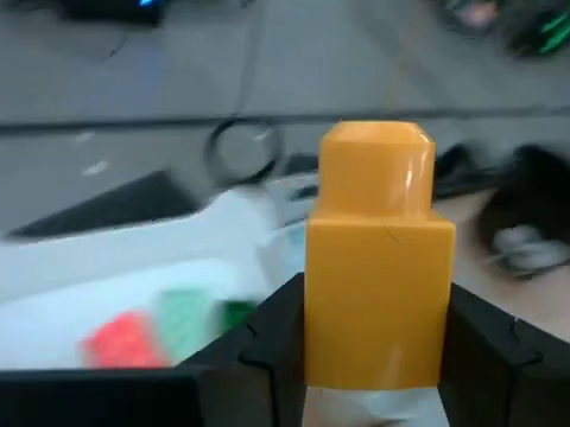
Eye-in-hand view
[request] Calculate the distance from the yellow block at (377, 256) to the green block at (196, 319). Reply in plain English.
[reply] About 238 millimeters.
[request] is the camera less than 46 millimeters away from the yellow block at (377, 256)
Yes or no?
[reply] No
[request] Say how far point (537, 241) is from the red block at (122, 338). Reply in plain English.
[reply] approx 390 millimeters
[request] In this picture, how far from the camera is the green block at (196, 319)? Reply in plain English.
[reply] Its depth is about 291 millimeters.
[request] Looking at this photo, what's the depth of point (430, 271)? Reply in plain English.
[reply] Point (430, 271) sits about 78 millimeters away.
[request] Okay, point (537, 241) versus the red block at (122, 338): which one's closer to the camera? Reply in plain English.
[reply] The red block at (122, 338) is in front.
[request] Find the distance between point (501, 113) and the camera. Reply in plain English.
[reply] Close to 2615 millimeters.
